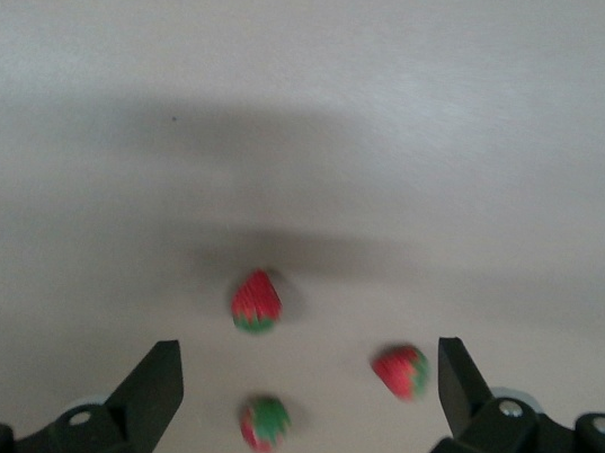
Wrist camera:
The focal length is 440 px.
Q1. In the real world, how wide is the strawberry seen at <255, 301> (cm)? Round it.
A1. Roughly 3 cm.

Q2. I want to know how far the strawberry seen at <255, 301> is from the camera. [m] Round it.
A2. The strawberry seen at <255, 301> sits about 0.27 m away.

